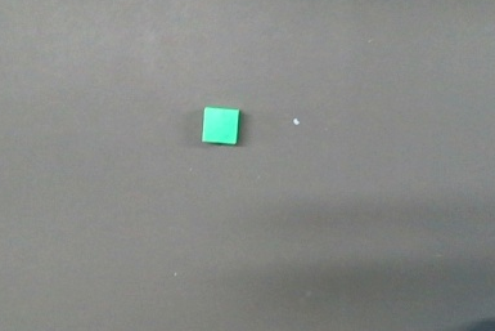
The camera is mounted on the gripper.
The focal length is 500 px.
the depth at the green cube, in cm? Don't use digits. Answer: fifty-two centimetres
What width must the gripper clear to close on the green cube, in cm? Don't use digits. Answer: four centimetres
